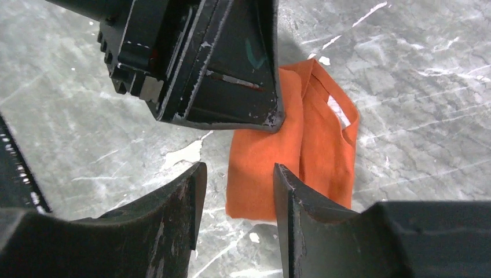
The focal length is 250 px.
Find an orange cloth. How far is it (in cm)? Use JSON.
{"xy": [311, 146], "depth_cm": 18.0}
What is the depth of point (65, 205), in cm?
21.1
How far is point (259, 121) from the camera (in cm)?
14.4
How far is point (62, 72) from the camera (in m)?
0.23
